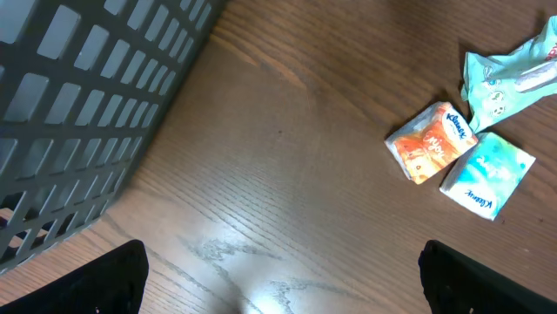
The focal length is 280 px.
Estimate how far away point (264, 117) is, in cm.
31.5
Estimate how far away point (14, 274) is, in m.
0.338
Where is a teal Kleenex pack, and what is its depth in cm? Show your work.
Location: (486, 174)
Opposite edges: (464, 206), (508, 143)
Span in the image = √((508 − 464)² + (206 − 143)²) = 77 px
Real span ≈ 7.4 cm
Distance from the camera = focal length × real span ÷ span in the image = 280 × 7.4 ÷ 77 = 26.9 cm
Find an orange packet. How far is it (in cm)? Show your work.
Location: (436, 138)
Opposite edges: (400, 163), (463, 117)
Span in the image = √((463 − 400)² + (163 − 117)²) = 78 px
Real span ≈ 7.5 cm
Distance from the camera = focal length × real span ÷ span in the image = 280 × 7.5 ÷ 78 = 26.9 cm
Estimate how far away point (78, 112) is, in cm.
17.5
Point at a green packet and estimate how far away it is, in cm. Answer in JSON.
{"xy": [509, 79], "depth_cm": 26.2}
